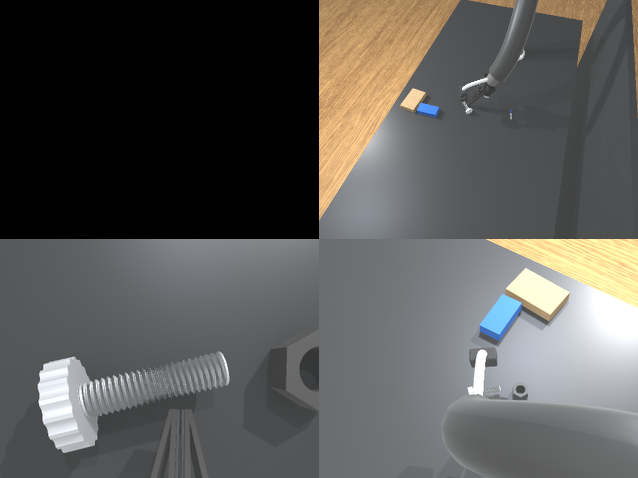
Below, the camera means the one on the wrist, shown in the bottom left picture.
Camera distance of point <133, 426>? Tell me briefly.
Relative to the camera, point <133, 426> sits at a depth of 10.4 cm.
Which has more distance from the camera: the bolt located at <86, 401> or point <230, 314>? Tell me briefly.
Comparing point <230, 314> with the bolt located at <86, 401>, the object at greater depth is point <230, 314>.
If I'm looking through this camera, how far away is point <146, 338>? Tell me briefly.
Measured from the camera, point <146, 338> is 10.5 cm away.
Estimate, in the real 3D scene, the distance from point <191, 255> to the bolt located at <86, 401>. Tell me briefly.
The direct distance between point <191, 255> and the bolt located at <86, 401> works out to 6.6 cm.
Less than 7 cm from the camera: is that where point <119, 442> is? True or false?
false
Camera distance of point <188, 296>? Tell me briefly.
Point <188, 296> sits 10.5 cm from the camera.
